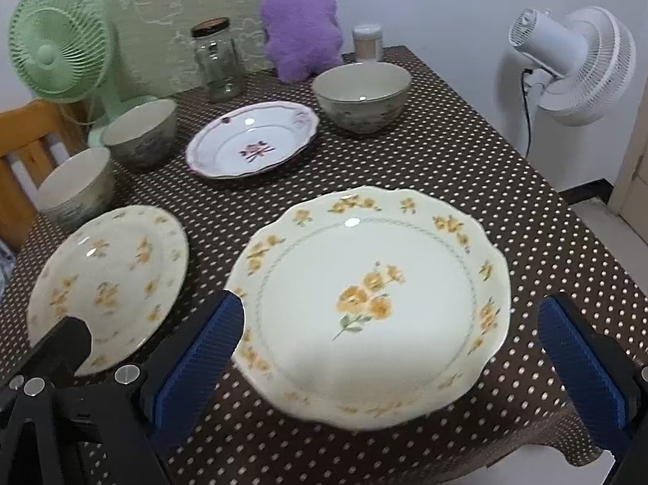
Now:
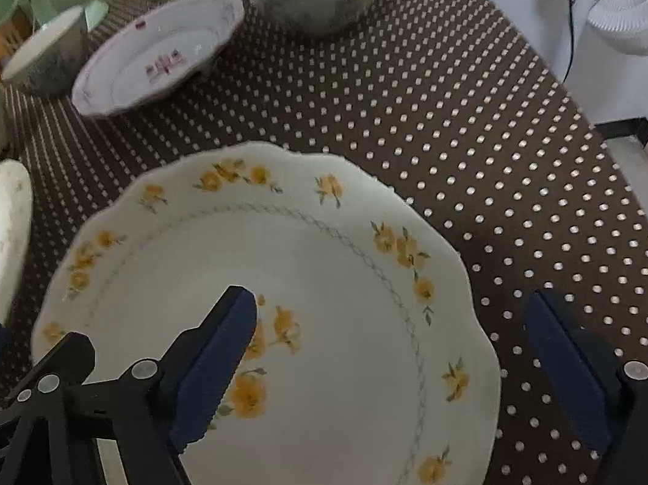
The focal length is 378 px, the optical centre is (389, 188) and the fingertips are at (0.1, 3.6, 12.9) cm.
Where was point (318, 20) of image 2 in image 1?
[370, 124]
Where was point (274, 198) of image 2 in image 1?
[377, 214]
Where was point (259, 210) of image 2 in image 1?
[368, 221]
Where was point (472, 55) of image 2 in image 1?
[465, 145]
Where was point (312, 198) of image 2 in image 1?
[398, 211]
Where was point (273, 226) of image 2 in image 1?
[377, 228]
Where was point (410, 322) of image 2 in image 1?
[459, 256]
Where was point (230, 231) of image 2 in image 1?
[352, 233]
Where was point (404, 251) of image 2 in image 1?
[451, 225]
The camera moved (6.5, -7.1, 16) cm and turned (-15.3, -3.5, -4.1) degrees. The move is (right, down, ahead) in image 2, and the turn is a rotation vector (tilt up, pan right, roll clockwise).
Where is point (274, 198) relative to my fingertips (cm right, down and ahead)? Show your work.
Same point in image 1: (377, 214)
Lens distortion: small
With the camera's turn undone = (377, 214) rotated by (15.3, 3.5, 4.1) degrees = (402, 112)
Shift in x = 402 - 274 = 128 px
Pixels from centre = 402 - 389 = 13 px
Depth = (focal length * move right - pixels from centre * move ahead) / shift = (378 * 6.5 - 13 * 16) / 128 = (2457 - 208) / 128 = 2249 / 128 = 17.6 cm
Right of the camera = (x - centre x) * depth / focal length = (274 - 389) * 17.6 / 378 = -5.4 cm
Down from the camera = (y - centre y) * depth / focal length = (198 - 188) * 17.6 / 378 = 0.5 cm
From the fingertips = (right, down, depth) - fingertips = (-5.4, 0.5, 17.6) - (0.1, 3.6, 12.9) = (-5.5, -3.1, 4.7) cm
If I closed now, would that point be between the fingertips? no
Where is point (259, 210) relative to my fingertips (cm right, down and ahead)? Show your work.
Same point in image 1: (368, 221)
Lens distortion: small
With the camera's turn undone = (368, 221) rotated by (15.3, 3.5, 4.1) degrees = (392, 119)
Shift in x = 392 - 259 = 133 px
Pixels from centre = 392 - 389 = 3 px
Depth = (focal length * move right - pixels from centre * move ahead) / shift = (378 * 6.5 - 3 * 16) / 133 = (2457 - 48) / 133 = 2409 / 133 = 18.1 cm
Right of the camera ≈ -6.5 cm
Down from the camera ≈ 1.1 cm
From the fingertips = (right, down, depth) - fingertips = (-6.5, 1.1, 18.1) - (0.1, 3.6, 12.9) = (-6.6, -2.5, 5.2) cm
If I closed now, would that point be between the fingertips? no
